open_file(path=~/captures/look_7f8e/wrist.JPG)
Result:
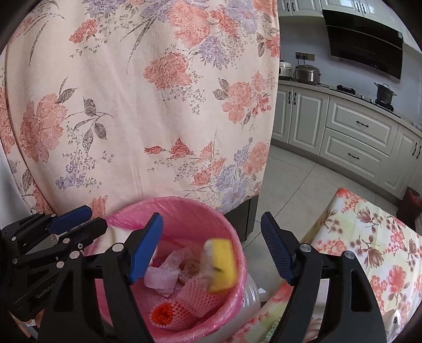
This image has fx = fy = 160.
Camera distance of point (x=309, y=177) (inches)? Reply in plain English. In camera coordinates, point (x=309, y=177) has a depth of 51.8 inches.
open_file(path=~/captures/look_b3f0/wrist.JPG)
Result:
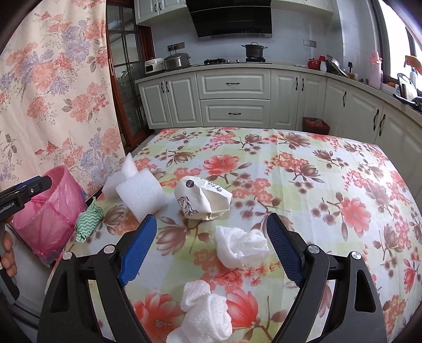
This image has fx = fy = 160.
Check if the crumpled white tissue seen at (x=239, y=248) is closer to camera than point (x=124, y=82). Yes.
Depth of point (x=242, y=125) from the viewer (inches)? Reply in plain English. From where the picture was taken, point (x=242, y=125) is about 65.6 inches away.
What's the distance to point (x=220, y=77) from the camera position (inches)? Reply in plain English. Point (x=220, y=77) has a depth from the camera of 55.1 inches.
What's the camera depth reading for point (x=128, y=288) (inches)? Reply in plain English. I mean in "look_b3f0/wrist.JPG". Looking through the camera, point (x=128, y=288) is about 6.3 inches away.
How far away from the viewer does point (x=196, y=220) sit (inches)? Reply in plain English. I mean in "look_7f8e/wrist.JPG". Point (x=196, y=220) sits 11.2 inches from the camera.
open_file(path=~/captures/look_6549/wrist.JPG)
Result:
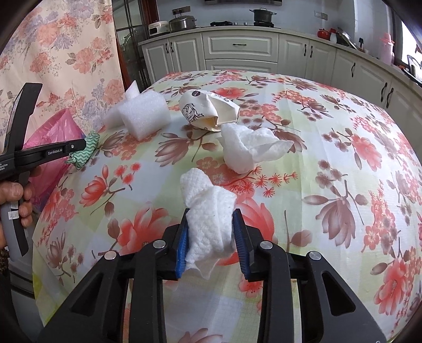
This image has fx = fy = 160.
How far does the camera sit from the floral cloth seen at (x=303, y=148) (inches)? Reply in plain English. The distance between the camera and the floral cloth seen at (x=303, y=148) comes out to 7.5 inches.
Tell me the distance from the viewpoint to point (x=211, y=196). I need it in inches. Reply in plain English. Looking through the camera, point (x=211, y=196) is about 4.4 inches away.
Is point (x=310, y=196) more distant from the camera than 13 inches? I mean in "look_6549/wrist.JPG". No.
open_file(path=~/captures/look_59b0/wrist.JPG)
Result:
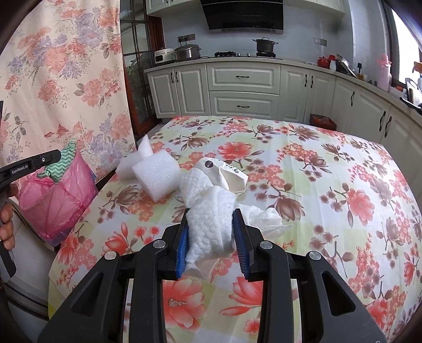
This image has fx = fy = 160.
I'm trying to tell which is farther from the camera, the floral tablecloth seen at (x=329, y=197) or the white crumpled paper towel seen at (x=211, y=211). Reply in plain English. Of the floral tablecloth seen at (x=329, y=197) and the white crumpled paper towel seen at (x=211, y=211), the one sitting further away is the floral tablecloth.
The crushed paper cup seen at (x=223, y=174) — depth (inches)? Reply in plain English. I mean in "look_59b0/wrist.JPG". The distance from the camera to the crushed paper cup seen at (x=223, y=174) is 9.5 inches.
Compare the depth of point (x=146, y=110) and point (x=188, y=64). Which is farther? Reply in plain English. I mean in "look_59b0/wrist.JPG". Of the two, point (x=146, y=110) and point (x=188, y=64), the farther is point (x=146, y=110).
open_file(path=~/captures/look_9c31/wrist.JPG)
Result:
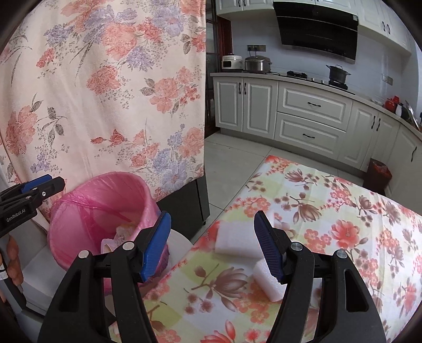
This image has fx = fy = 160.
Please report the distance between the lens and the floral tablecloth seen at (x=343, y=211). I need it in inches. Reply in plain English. From the lens, the floral tablecloth seen at (x=343, y=211) is about 10.6 inches away.
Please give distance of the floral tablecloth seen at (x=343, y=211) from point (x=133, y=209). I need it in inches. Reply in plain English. The direct distance between the floral tablecloth seen at (x=343, y=211) and point (x=133, y=209) works out to 19.8 inches.
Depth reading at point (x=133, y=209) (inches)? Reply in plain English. Point (x=133, y=209) lies at roughly 14.7 inches from the camera.
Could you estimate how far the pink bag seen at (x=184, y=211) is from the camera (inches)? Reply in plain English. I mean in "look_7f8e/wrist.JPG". The range from the camera to the pink bag seen at (x=184, y=211) is 11.1 inches.
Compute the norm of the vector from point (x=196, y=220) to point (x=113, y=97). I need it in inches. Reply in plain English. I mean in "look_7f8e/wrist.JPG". From point (x=196, y=220) to point (x=113, y=97) it is 10.1 inches.
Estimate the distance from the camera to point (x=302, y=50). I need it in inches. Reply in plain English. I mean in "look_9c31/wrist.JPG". Point (x=302, y=50) appears at a camera distance of 49.3 inches.
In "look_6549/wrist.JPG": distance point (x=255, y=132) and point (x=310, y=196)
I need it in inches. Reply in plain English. The real-world distance between point (x=255, y=132) and point (x=310, y=196) is approximately 3.5 inches.
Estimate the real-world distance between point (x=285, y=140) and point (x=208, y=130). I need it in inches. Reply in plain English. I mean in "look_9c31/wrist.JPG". distance from point (x=285, y=140) to point (x=208, y=130) is roughly 38.9 inches
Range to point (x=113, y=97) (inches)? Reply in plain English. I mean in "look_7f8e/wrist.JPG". The camera is separated from point (x=113, y=97) by 8.1 inches.
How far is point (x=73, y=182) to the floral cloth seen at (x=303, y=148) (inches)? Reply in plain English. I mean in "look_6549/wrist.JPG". A string stretched from point (x=73, y=182) to the floral cloth seen at (x=303, y=148) would measure 14.1 inches.
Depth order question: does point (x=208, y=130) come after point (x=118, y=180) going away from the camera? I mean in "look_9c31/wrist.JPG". Yes.
